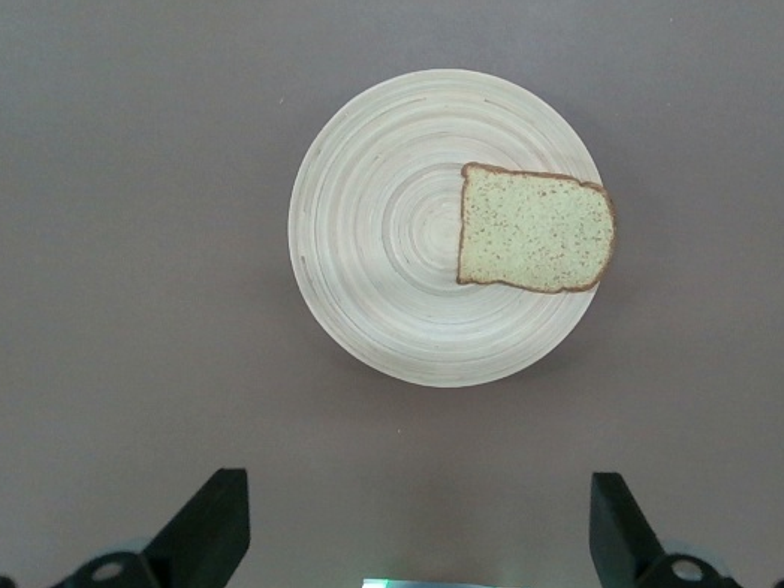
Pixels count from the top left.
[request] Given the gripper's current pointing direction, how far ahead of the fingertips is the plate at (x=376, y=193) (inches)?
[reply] ~16.0 inches
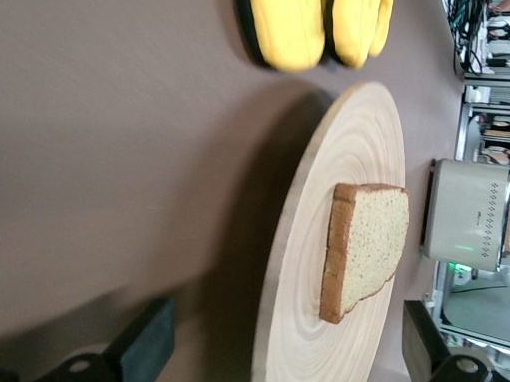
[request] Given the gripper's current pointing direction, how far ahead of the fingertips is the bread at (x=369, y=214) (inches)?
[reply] ~6.0 inches
